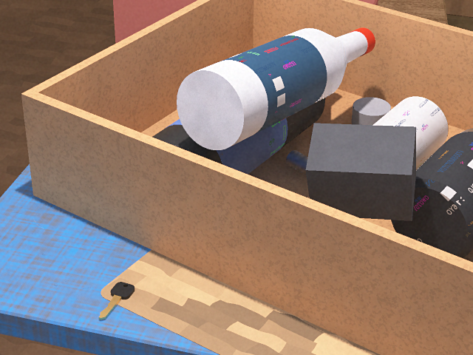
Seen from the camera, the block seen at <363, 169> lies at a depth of 33.9in.
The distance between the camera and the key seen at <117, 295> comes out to 35.9in.
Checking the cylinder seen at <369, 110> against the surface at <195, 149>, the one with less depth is the surface at <195, 149>.
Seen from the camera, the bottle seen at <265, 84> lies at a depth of 36.6in.
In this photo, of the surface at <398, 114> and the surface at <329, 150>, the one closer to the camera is the surface at <329, 150>.
